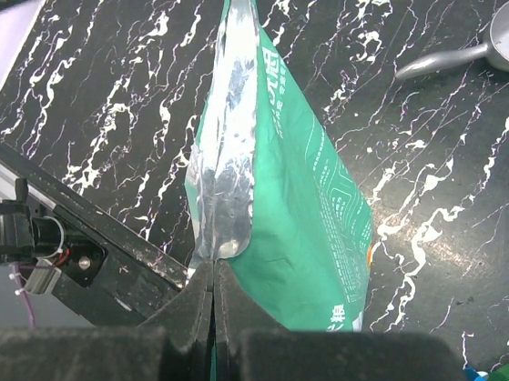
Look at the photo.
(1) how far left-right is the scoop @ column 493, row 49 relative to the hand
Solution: Right by 29.6 centimetres.
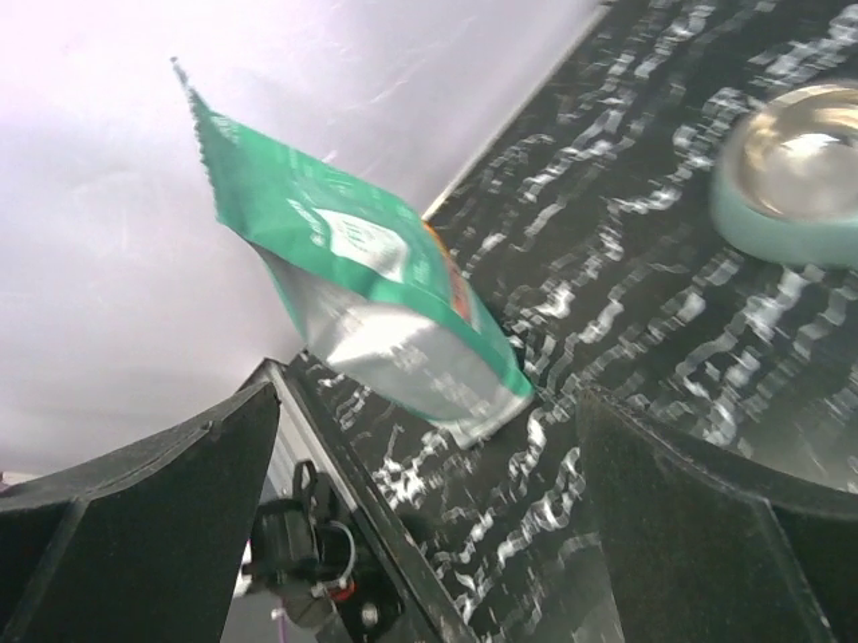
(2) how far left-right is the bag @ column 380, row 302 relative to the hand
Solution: Left by 3.4 centimetres.
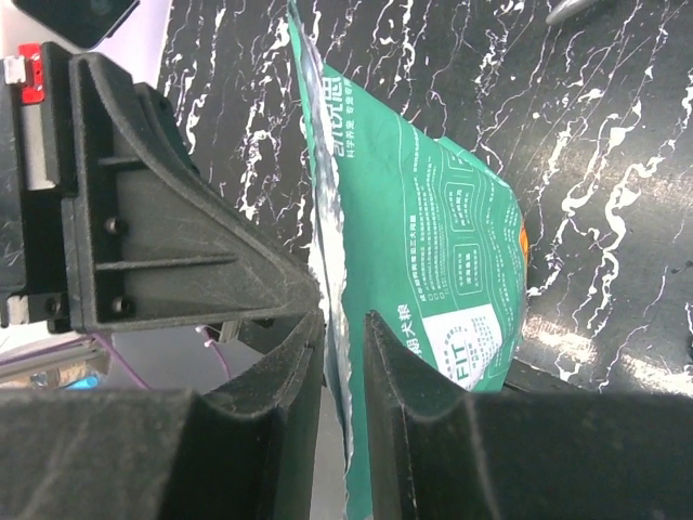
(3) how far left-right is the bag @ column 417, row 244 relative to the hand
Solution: Right by 3.8 centimetres.
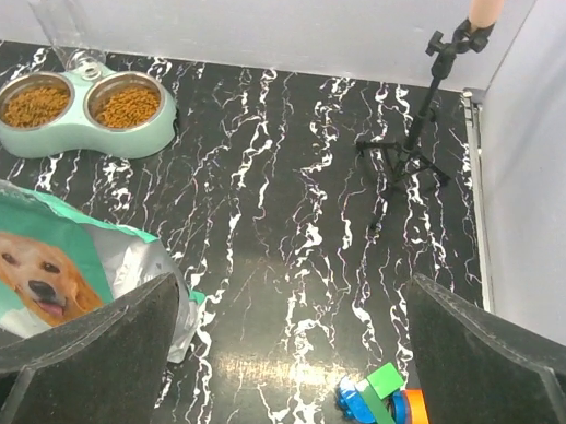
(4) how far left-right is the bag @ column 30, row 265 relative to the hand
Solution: Left by 20.7 centimetres.
